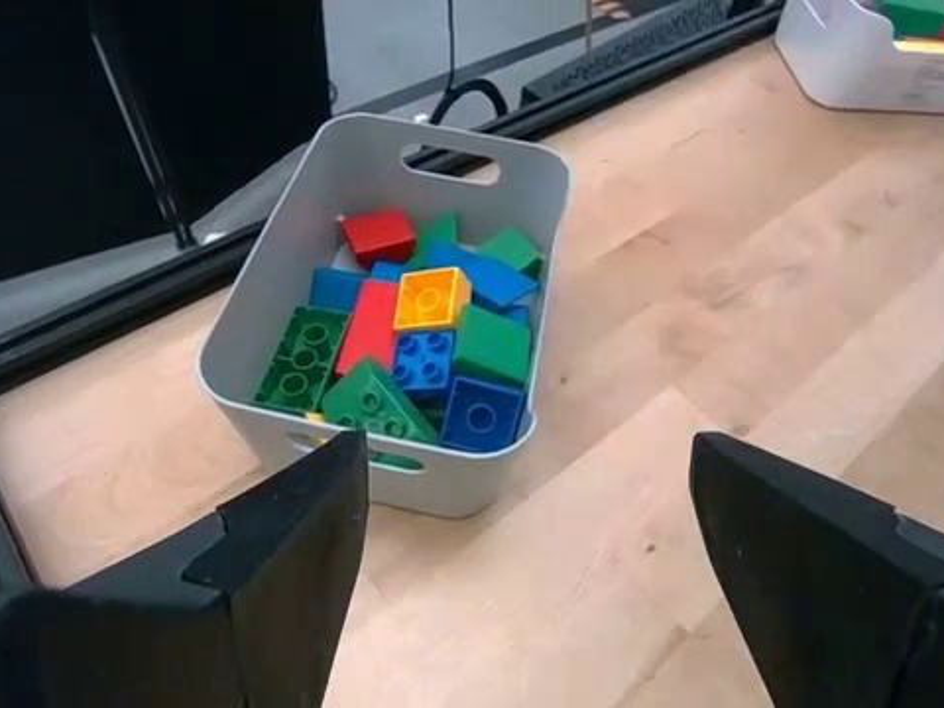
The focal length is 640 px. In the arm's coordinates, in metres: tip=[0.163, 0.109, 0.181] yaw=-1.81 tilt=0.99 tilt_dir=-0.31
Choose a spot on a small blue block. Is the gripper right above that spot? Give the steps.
Small blue block: pixel (423, 347)
Going straight down, the gripper lands at: (446, 684)
Error right in the image ≈ -0.017 m
Error up in the image ≈ 0.143 m
Image right, in the arm's axes = (cos(yaw), sin(yaw)) = (cos(-1.81), sin(-1.81)) = (-0.237, -0.972)
Image up, in the arm's axes = (-sin(yaw), cos(yaw)) = (0.972, -0.237)
Move = error right · image right + error up · image up = -0.017 · (-0.237, -0.972) + 0.143 · (0.972, -0.237) = (0.143, -0.017) m
Goal = tip + move = (0.163, 0.109) + (0.143, -0.017) = (0.306, 0.092) m
Length of the move = √(0.143² + (-0.017)²) = 0.144 m
Lined up (within 0.02 m)? 0.144 ≥ 0.02, so no
